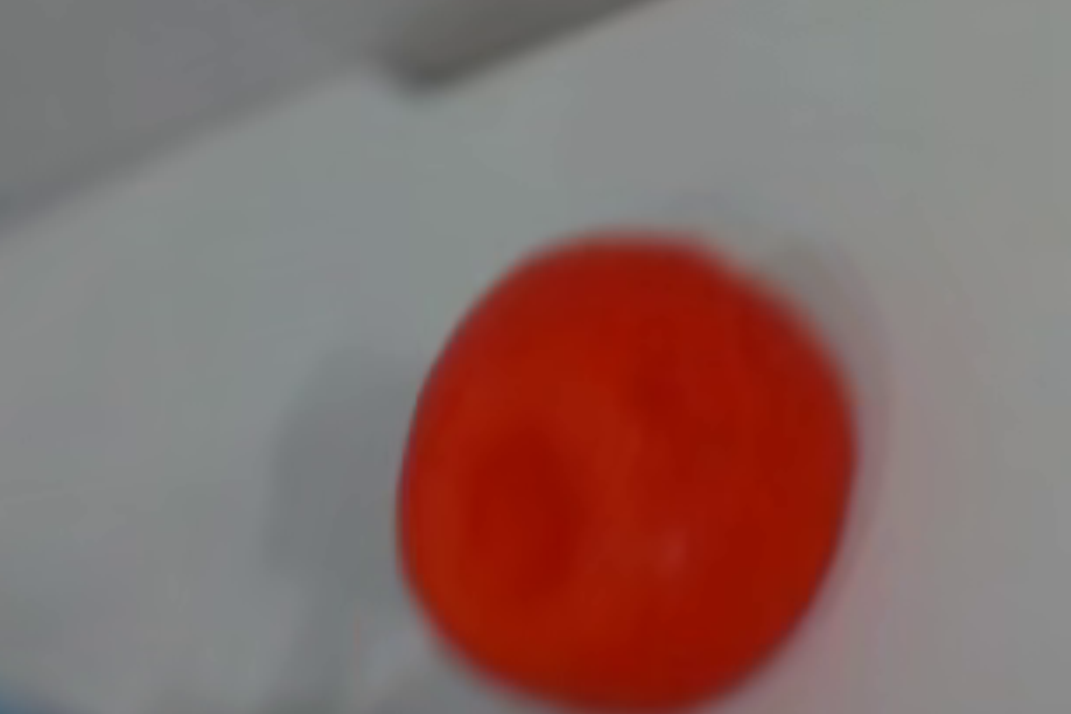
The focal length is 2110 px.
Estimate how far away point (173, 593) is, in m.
0.53
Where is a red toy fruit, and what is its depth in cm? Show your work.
Pixel: (635, 439)
Edges: (504, 681), (745, 279)
Apparent size = sqrt((745 - 504)^2 + (681 - 279)^2) = 469 px
True size: about 8.3 cm
Distance from the camera = focal length * true size / apparent size = 2110 * 8.3 / 469 = 37.3 cm
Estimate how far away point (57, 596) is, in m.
0.57
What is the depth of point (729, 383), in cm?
37.4
